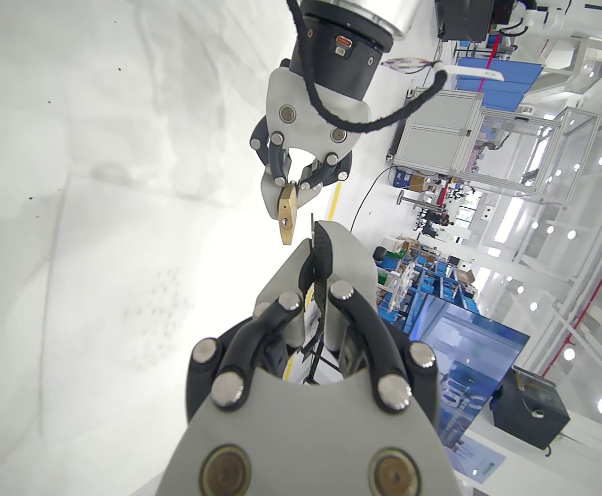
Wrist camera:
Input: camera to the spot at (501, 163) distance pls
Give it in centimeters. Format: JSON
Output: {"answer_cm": 250.6}
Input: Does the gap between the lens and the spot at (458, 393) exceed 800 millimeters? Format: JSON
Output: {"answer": true}
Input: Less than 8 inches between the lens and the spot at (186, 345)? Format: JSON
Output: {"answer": false}
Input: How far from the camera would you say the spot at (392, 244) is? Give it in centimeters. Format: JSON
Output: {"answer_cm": 451.1}
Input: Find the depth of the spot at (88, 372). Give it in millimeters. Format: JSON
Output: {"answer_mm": 218}
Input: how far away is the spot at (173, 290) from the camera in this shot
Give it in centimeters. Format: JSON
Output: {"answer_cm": 27.6}
